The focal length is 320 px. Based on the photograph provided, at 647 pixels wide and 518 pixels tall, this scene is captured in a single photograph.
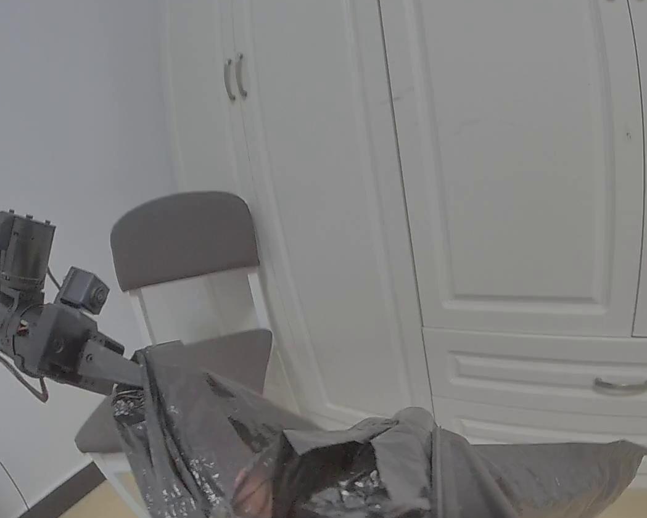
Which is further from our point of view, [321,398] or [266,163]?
[321,398]

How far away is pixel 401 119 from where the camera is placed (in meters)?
0.521

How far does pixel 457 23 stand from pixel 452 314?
516mm

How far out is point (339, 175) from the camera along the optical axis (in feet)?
2.095

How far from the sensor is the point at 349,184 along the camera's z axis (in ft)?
2.064

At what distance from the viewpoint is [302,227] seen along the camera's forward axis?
74.5 cm

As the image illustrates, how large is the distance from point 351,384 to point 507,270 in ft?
1.727

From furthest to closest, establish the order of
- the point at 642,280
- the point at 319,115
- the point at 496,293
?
the point at 319,115 → the point at 496,293 → the point at 642,280

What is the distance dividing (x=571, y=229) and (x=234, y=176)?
2.565ft

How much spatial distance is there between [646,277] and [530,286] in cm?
19.8

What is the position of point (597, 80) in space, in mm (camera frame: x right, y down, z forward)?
(365, -267, 304)

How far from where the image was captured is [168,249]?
808 millimetres

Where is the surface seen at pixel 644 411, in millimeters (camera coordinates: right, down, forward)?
(576, 294, 356)

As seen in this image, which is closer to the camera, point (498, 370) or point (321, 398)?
point (498, 370)

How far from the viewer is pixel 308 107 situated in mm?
639

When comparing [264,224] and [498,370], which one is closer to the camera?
[498,370]

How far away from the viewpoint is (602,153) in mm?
329

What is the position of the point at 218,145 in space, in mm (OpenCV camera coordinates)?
(-292, -301, 860)

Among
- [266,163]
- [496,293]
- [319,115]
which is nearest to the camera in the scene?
[496,293]

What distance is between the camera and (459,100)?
0.449 meters

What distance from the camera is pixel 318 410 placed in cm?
96.2

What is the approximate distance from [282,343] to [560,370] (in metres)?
0.740

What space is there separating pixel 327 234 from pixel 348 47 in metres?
0.376
